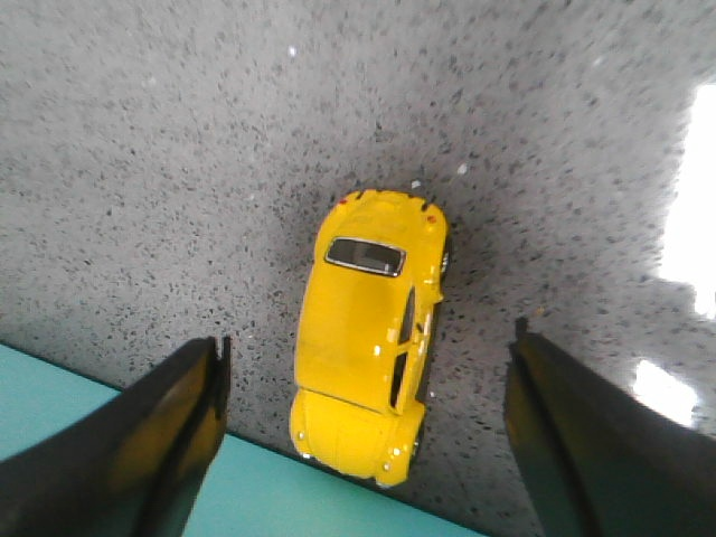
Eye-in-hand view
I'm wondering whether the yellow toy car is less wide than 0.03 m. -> no
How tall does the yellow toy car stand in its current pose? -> It's 0.045 m tall.
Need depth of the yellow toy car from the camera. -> Estimated at 0.173 m.
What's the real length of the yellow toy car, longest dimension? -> around 0.096 m
